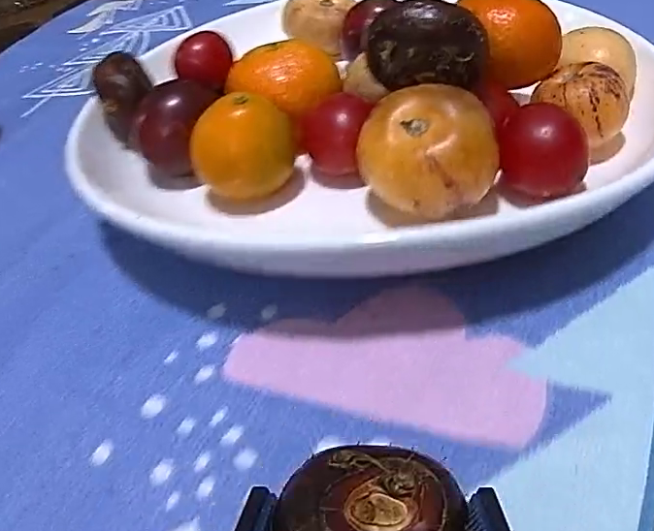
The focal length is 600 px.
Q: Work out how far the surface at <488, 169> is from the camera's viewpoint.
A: ~17.3 cm
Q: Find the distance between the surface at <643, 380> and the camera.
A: ~14.4 cm
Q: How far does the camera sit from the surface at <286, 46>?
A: ~22.7 cm
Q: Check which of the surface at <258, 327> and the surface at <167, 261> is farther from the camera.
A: the surface at <167, 261>
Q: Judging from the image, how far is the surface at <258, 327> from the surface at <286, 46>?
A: ~11.6 cm
